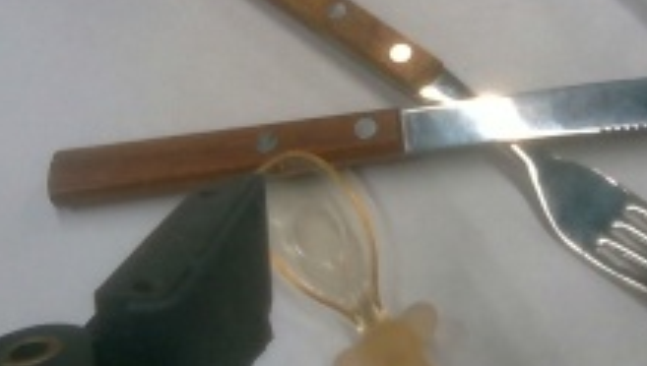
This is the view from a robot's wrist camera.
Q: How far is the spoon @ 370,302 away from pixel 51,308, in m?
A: 0.085 metres.
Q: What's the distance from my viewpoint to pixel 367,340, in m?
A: 0.152 metres.
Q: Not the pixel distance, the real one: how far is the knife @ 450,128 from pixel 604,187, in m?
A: 0.045 metres.
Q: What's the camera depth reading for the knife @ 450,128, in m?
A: 0.174 metres.
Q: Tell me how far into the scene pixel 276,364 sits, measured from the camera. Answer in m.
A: 0.163 metres.
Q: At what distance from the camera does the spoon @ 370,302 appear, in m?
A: 0.160 metres.
